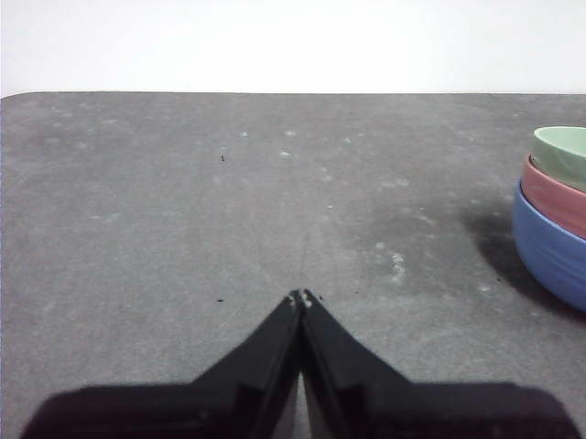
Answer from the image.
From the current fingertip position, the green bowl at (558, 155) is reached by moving 6.3 inches to the right, 0.8 inches up and 5.5 inches forward.
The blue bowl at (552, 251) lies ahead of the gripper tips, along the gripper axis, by 5.0 inches.
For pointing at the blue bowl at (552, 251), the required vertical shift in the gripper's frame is down.
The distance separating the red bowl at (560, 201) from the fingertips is 8.1 inches.
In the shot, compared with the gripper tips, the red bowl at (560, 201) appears higher.
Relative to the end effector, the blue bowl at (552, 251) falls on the right.
